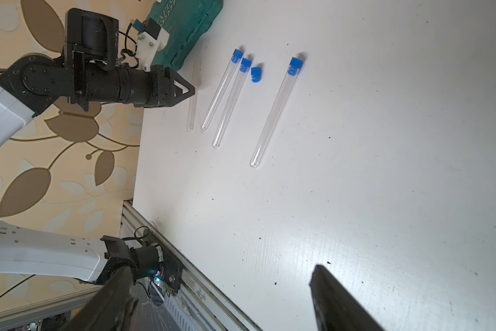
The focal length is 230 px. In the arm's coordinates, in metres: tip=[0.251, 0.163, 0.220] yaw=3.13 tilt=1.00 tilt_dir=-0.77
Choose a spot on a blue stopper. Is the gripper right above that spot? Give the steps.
Blue stopper: pixel (255, 68)
Going straight down, the gripper lands at: (376, 226)
Gap right in the picture ≈ -0.143 m
Gap up in the picture ≈ 0.212 m
Picture right, in the arm's axes = (cos(yaw), sin(yaw)) = (cos(3.13), sin(3.13)) = (-1.000, 0.012)
Picture up, in the arm's axes = (-sin(yaw), cos(yaw)) = (-0.012, -1.000)
Move = gap right · picture right + gap up · picture up = -0.143 · (-1.000, 0.012) + 0.212 · (-0.012, -1.000) = (0.140, -0.214) m
New position = tip + move = (0.251, 0.163) + (0.140, -0.214) = (0.391, -0.051) m
Length of the move = √(0.140² + (-0.214)²) = 0.256 m
Lined up (within 0.02 m)? 0.256 ≥ 0.02, so no
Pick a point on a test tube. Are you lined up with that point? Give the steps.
Test tube: pixel (296, 63)
Going straight down, the gripper lands at: (376, 226)
Gap right in the picture ≈ -0.073 m
Gap up in the picture ≈ 0.192 m
Picture right, in the arm's axes = (cos(yaw), sin(yaw)) = (cos(3.13), sin(3.13)) = (-1.000, 0.012)
Picture up, in the arm's axes = (-sin(yaw), cos(yaw)) = (-0.012, -1.000)
Move = gap right · picture right + gap up · picture up = -0.073 · (-1.000, 0.012) + 0.192 · (-0.012, -1.000) = (0.071, -0.193) m
New position = tip + move = (0.251, 0.163) + (0.071, -0.193) = (0.322, -0.030) m
Length of the move = √(0.071² + (-0.193)²) = 0.206 m
Lined up (within 0.02 m)? 0.206 ≥ 0.02, so no
